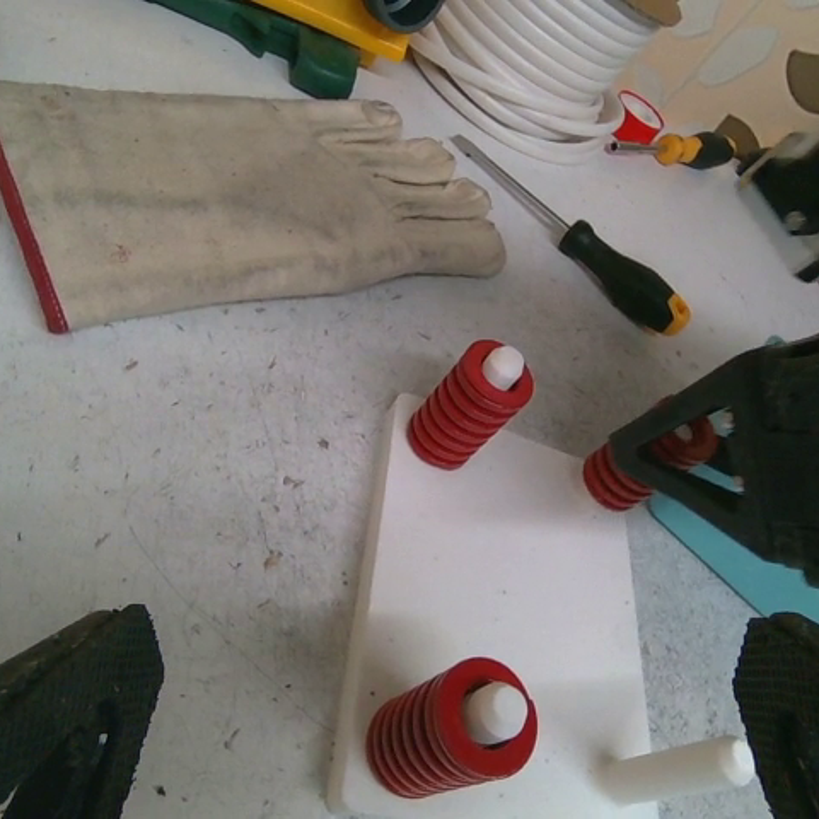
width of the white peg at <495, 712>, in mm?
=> 16 millimetres
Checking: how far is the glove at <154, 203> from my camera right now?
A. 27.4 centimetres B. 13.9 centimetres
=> A
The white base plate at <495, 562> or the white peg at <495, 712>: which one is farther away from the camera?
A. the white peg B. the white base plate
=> B
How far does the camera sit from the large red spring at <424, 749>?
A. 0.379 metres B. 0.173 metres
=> B
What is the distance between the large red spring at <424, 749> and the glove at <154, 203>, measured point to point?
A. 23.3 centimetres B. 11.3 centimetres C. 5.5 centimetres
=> A
